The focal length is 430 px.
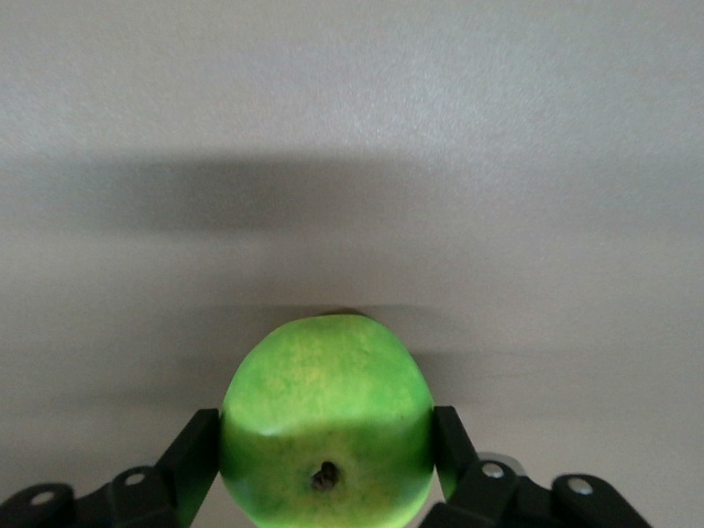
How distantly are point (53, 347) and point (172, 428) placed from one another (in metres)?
0.063

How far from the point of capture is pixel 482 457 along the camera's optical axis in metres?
0.195

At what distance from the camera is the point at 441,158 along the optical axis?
165mm

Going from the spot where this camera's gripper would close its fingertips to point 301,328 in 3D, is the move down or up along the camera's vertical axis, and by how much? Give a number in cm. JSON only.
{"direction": "up", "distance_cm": 3.7}

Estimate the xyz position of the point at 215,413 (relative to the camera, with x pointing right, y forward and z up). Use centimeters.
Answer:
(-4.9, 14.8, -5.1)

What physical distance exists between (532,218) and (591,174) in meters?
0.028

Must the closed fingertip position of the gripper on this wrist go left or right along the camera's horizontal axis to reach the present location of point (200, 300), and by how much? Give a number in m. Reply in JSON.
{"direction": "left", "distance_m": 0.054}

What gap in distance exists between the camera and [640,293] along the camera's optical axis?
0.583ft

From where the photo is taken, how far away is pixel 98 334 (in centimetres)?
18.3

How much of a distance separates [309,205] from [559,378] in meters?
0.133

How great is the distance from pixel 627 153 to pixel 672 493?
0.164 metres

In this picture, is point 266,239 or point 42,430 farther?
point 42,430

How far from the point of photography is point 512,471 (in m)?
0.108

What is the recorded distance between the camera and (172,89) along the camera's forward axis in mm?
159

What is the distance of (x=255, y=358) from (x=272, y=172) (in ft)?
0.233

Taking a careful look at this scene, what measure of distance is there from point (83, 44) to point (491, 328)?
0.635 feet

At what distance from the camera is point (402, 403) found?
0.444 ft

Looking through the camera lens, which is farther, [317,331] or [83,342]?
[83,342]

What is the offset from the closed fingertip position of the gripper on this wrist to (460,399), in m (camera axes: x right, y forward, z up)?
(0.058, 0.026, 0.000)

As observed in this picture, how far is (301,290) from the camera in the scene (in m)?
0.178

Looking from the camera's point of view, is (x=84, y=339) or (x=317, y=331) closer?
(x=317, y=331)

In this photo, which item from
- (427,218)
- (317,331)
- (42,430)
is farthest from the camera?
(42,430)

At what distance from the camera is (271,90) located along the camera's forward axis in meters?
0.159

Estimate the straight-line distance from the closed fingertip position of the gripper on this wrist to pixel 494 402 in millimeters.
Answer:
78

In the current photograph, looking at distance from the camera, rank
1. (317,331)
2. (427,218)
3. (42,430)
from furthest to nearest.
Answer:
1. (42,430)
2. (427,218)
3. (317,331)

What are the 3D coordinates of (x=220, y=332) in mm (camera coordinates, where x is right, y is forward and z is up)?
(-58, 182, -29)

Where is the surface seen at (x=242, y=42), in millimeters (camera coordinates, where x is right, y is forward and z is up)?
(-41, 155, 82)
